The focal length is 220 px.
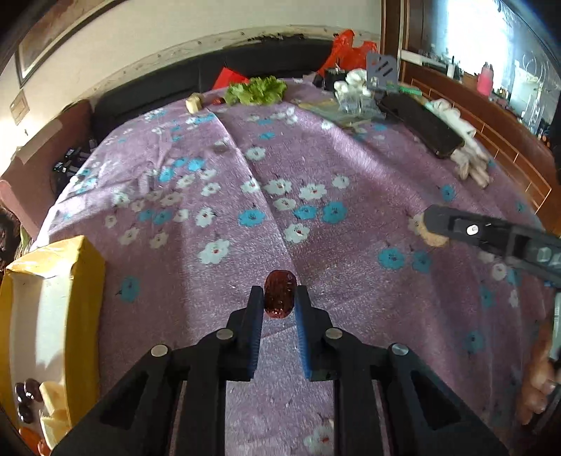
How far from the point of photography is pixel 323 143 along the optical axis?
0.247 m

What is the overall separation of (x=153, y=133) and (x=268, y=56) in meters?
1.079

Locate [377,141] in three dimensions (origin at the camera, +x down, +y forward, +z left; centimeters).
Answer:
(-12.7, 24.9, -13.1)

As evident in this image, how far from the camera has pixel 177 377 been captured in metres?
0.061

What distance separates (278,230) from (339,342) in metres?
0.114

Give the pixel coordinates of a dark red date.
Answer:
(279, 294)

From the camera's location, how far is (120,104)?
2.963ft

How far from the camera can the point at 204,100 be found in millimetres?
398

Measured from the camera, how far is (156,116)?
39.9 cm

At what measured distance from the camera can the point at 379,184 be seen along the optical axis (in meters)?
0.203

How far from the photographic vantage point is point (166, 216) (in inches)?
7.63

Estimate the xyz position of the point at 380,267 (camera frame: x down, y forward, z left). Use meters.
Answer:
(0.024, 0.149, -0.076)

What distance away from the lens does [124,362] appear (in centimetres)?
11.0

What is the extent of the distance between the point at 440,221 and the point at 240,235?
0.147 meters

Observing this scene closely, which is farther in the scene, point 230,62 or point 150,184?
point 230,62

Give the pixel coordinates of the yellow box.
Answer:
(84,267)

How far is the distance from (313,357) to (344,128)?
0.972 feet

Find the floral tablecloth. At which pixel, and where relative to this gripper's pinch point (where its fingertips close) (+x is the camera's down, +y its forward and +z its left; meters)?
[316, 168], offset (-0.106, 0.090, -0.039)

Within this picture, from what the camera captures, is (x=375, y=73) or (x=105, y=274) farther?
(x=375, y=73)

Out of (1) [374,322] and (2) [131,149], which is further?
(2) [131,149]
